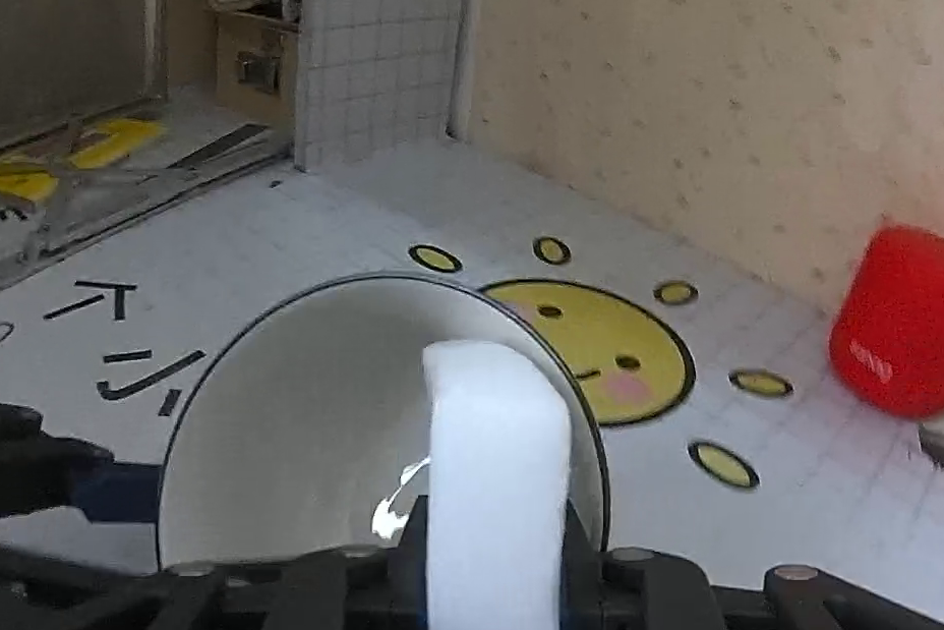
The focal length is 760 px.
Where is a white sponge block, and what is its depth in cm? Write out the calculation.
Position in the image: (503, 433)
Endpoints: (427, 535), (562, 533)
Apparent size = sqrt((562 - 427)^2 + (535 - 533)^2) = 135 px
Physical size ≈ 1.7 cm
Depth = focal length * physical size / apparent size = 760 * 1.7 / 135 = 9.6 cm
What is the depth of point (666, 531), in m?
0.267
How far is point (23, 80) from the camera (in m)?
0.491
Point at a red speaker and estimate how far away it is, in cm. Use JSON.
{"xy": [921, 304], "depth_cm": 31.9}
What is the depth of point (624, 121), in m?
0.476
